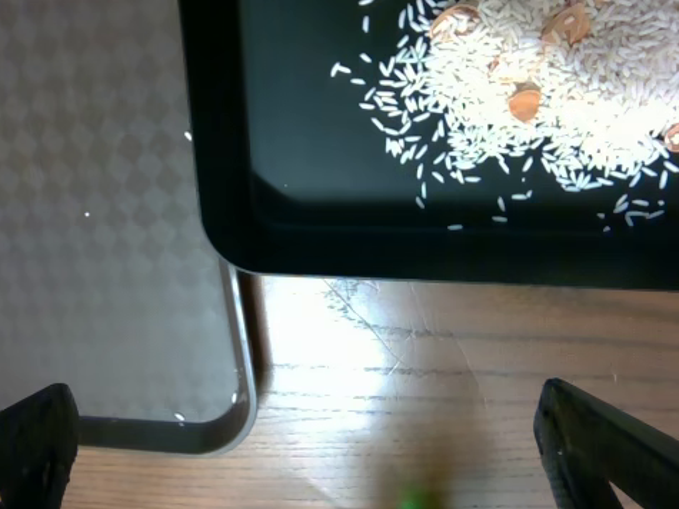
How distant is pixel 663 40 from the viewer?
18.3 cm

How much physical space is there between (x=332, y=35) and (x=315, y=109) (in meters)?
0.031

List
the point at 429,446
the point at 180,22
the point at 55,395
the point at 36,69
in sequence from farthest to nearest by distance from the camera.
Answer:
the point at 429,446 → the point at 36,69 → the point at 180,22 → the point at 55,395

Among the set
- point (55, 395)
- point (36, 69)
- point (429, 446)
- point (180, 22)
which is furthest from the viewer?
point (429, 446)

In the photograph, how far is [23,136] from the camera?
0.229 meters

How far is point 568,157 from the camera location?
0.202 metres

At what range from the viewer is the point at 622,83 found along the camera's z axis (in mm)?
189

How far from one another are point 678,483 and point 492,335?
0.175m

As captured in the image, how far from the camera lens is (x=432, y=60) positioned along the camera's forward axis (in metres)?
0.196

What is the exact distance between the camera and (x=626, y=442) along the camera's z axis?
0.242 ft

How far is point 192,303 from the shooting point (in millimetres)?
248

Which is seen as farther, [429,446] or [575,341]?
[429,446]

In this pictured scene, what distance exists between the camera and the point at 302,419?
26.7 centimetres

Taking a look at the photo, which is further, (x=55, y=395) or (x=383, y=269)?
(x=383, y=269)

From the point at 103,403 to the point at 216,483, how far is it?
8.9 centimetres

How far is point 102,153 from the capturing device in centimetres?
22.7

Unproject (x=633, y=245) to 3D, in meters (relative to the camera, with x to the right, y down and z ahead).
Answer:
(0.126, -0.004, 0.210)

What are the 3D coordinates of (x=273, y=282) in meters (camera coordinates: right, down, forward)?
(-0.035, 0.015, 0.241)

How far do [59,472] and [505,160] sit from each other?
0.193 meters

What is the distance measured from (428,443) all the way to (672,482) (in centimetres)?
21.0

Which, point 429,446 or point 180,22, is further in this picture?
point 429,446

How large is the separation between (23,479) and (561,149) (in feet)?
0.691

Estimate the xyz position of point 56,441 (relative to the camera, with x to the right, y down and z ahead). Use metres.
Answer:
(-0.055, 0.036, 0.085)
